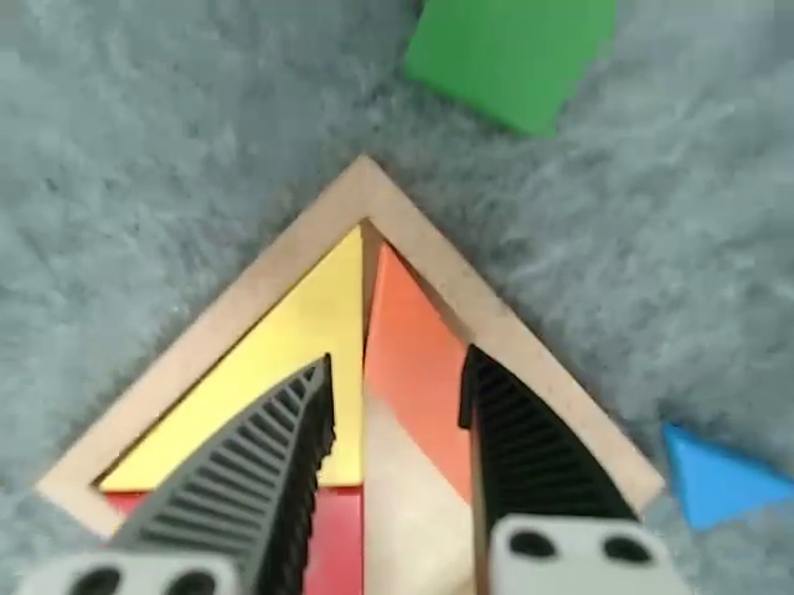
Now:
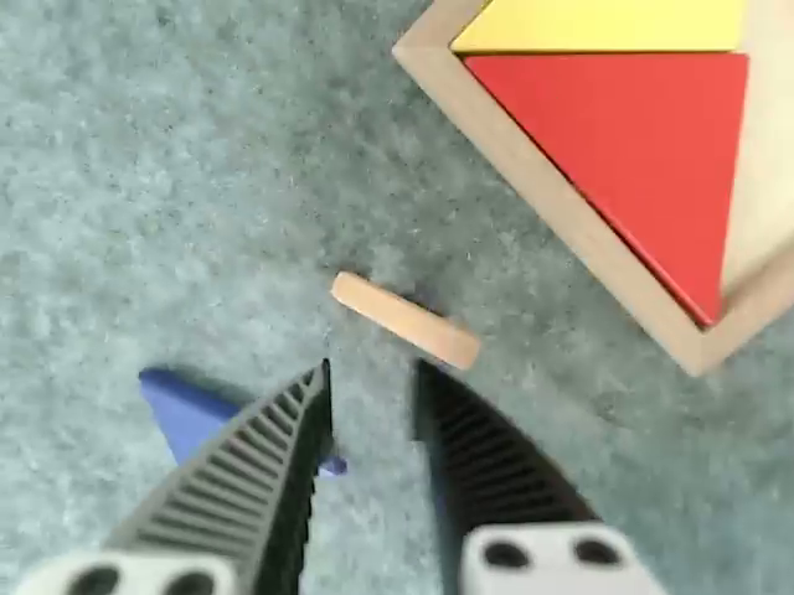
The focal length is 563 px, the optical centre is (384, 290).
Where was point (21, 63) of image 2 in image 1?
out of view
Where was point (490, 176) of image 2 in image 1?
hidden
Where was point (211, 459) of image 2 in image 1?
on the gripper
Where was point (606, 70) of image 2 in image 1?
hidden
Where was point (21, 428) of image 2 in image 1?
out of view
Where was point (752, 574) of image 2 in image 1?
out of view
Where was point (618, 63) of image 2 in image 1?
hidden
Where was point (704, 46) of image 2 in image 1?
hidden
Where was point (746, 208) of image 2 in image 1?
[387, 551]
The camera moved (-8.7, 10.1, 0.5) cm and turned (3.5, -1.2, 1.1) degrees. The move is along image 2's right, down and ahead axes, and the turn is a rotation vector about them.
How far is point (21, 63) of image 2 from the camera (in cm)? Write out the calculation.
Same point in image 1: out of view, so can't triangulate
Estimated depth ≈ 14.3 cm
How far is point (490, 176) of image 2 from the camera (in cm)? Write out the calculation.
Same point in image 1: hidden, so can't triangulate
Estimated depth ≈ 14.6 cm
